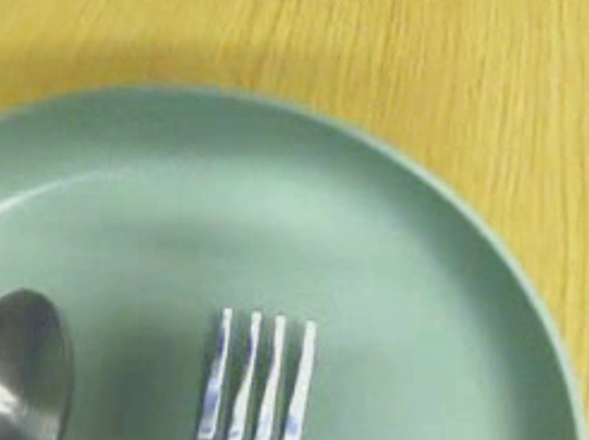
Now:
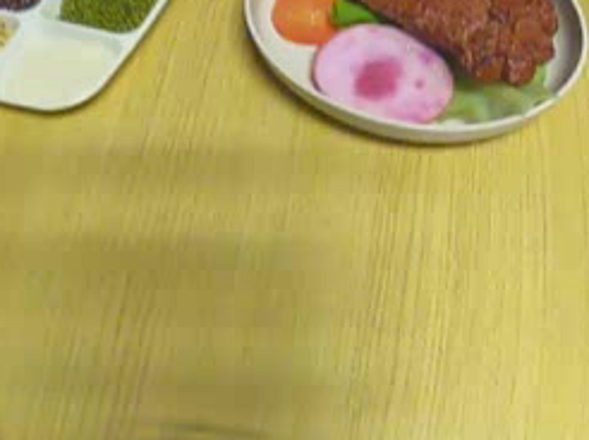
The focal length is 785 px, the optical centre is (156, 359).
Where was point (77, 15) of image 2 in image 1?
out of view
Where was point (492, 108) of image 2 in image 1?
out of view
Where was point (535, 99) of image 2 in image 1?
out of view
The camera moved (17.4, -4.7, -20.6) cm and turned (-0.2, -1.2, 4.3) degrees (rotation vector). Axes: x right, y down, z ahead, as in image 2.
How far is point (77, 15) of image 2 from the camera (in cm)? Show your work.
Same point in image 1: out of view, so can't triangulate
Estimated depth ~ 45.4 cm
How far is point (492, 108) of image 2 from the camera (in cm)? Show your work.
Same point in image 1: out of view, so can't triangulate
Estimated depth ~ 37.5 cm
